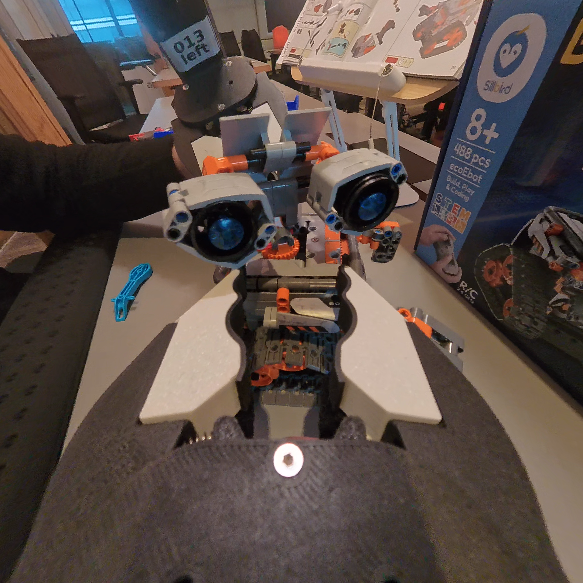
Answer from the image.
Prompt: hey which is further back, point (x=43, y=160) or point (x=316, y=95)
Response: point (x=316, y=95)

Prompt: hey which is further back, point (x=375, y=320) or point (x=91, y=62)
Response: point (x=91, y=62)

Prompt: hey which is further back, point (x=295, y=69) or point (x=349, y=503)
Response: point (x=295, y=69)

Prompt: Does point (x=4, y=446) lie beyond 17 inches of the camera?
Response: nope

